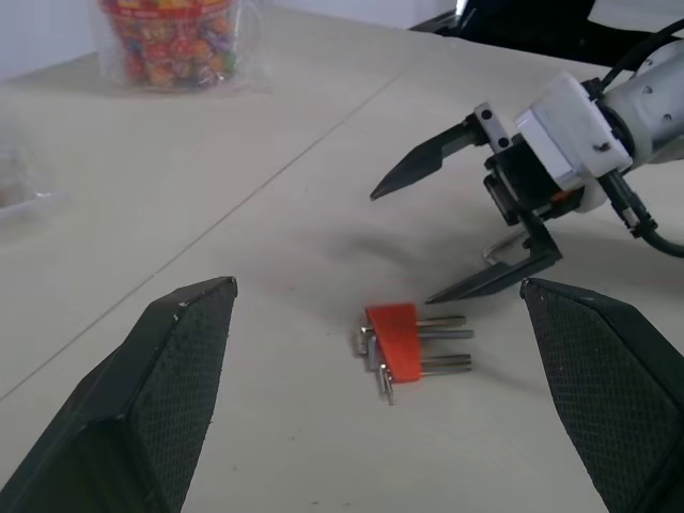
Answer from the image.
Q: what depth is pixel 269,249 at
(in centimetres)
A: Roughly 28.5 cm.
Q: what depth is pixel 429,164 at
(in centimetres)
A: Roughly 25.1 cm.
Q: what depth is pixel 590,177 at
(in centimetres)
A: Roughly 19.9 cm.
